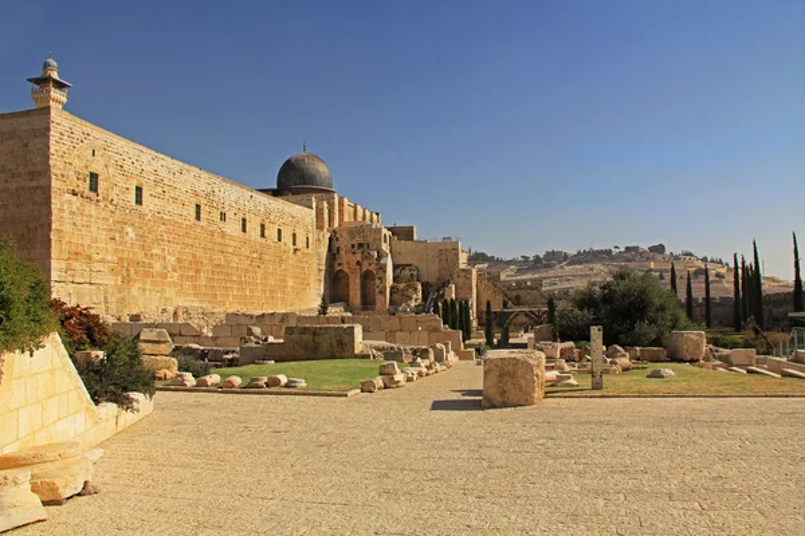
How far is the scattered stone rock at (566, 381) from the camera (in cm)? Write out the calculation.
Edges: (554, 382), (578, 383)
Real size ≈ 35.9 cm
Size in pixels = sqrt((578 - 554)^2 + (383 - 382)^2) = 24 px
Focal length ≈ 720 px
Distance from the camera = focal length * real size / size in pixels = 720 * 35.9 / 24 = 1077.0 cm
